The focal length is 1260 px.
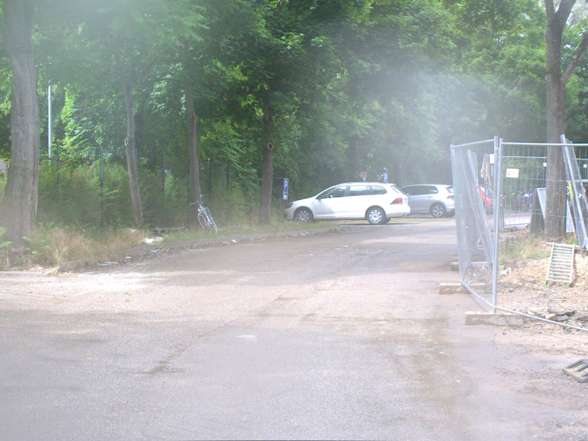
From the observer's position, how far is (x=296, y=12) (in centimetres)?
3629

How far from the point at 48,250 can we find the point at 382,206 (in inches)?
963

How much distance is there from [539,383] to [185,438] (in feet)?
11.2

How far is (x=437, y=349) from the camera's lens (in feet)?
38.1

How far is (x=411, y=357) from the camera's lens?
11368 mm

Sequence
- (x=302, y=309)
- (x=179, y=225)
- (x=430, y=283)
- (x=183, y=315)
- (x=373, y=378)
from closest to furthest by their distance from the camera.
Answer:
(x=373, y=378) < (x=183, y=315) < (x=302, y=309) < (x=430, y=283) < (x=179, y=225)

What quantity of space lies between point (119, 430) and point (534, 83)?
63507 millimetres

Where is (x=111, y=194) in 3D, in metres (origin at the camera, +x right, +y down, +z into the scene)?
(-3.84, -0.54, 26.44)

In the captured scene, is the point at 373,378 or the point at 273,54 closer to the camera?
the point at 373,378

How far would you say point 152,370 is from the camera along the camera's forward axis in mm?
10555

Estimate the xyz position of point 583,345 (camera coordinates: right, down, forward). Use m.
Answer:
(2.78, 1.19, 12.14)

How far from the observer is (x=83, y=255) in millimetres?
21261

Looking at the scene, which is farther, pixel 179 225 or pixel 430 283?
pixel 179 225

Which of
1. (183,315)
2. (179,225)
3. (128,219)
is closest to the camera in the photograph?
(183,315)

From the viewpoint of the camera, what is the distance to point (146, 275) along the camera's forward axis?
19975 mm

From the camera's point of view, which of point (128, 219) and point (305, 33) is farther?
point (305, 33)

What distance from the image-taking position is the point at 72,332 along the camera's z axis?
42.4 ft

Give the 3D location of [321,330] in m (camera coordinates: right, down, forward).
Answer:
(0.29, 1.16, 13.36)

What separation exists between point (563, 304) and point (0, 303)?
276 inches

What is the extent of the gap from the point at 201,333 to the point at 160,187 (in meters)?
18.2

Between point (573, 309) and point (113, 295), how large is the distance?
238 inches

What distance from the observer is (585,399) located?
9246 millimetres

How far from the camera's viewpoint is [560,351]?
11.6 metres
